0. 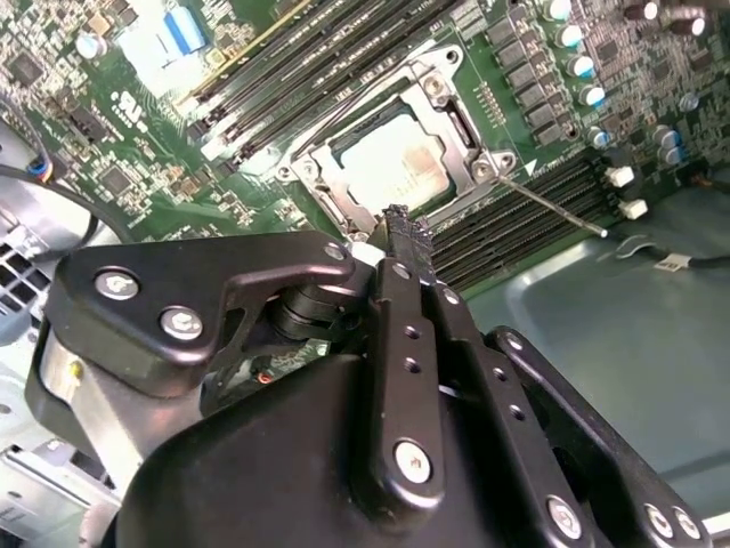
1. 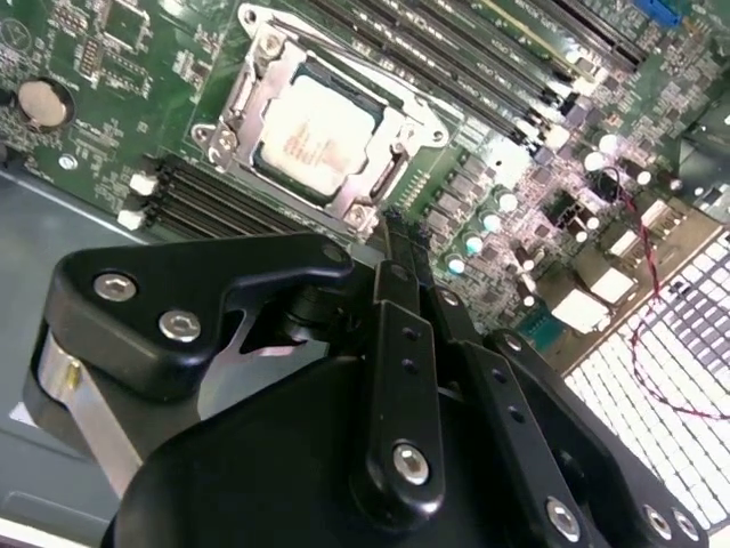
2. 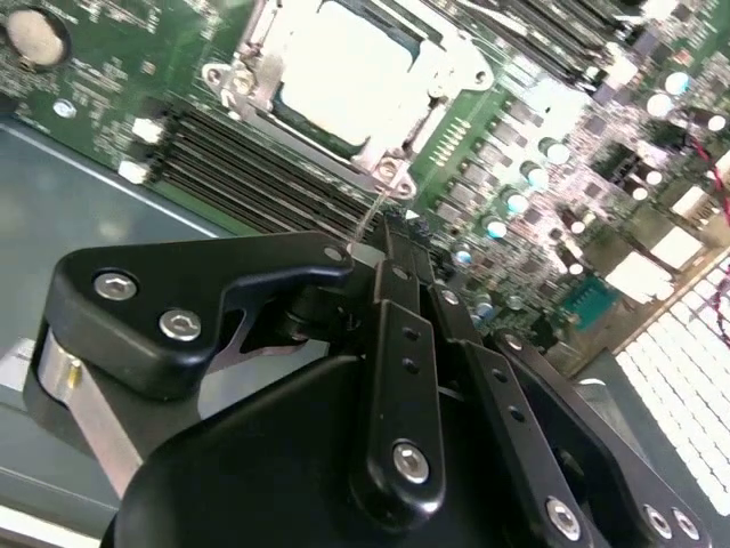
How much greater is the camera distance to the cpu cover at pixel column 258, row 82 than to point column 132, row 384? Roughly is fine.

Looks like 113 mm.

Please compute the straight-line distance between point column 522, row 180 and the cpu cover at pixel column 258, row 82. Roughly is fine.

Roughly 121 mm.

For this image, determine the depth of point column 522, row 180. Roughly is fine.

Its depth is about 202 mm.

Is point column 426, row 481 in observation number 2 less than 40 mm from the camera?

Nope

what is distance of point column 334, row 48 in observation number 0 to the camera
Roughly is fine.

193 mm.

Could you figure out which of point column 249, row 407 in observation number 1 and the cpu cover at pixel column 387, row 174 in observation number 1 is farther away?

The cpu cover at pixel column 387, row 174 in observation number 1 is deeper.

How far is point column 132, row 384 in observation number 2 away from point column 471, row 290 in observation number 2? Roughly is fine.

About 187 mm apart.

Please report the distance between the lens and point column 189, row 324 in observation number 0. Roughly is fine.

Close to 72 mm.

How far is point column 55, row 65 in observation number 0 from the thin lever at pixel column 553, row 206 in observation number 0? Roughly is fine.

Somewhere around 244 mm.

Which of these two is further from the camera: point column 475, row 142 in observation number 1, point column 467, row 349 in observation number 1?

Point column 475, row 142 in observation number 1 is further.

